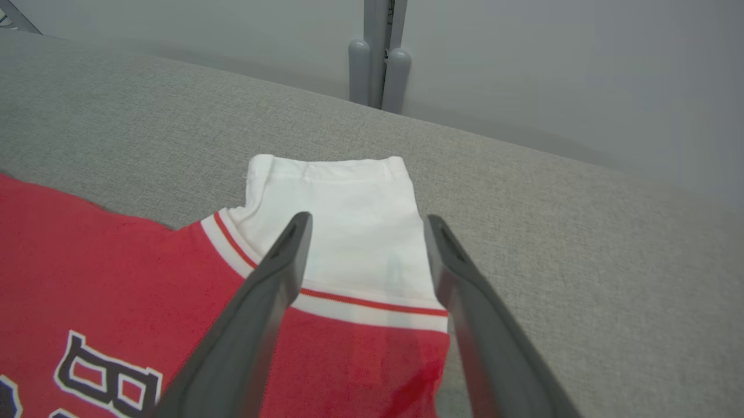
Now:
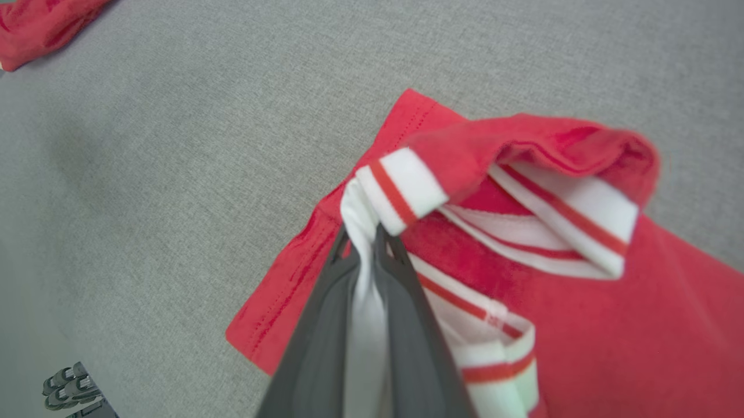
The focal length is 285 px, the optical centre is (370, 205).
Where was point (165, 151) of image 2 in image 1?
out of view
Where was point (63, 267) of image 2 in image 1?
out of view
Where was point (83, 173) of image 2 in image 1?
out of view
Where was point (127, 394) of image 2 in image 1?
out of view
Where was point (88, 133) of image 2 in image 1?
out of view
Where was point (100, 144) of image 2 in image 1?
out of view
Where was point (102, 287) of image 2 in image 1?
out of view
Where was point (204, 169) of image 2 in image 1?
out of view
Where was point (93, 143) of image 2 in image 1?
out of view
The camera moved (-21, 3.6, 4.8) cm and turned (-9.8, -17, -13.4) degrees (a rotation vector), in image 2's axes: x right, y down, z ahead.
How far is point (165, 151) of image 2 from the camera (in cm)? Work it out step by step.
Same point in image 1: out of view, so can't triangulate
Depth by eye: about 19.1 cm
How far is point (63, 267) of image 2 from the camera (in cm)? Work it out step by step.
Same point in image 1: out of view, so can't triangulate
Depth by eye: about 19.5 cm
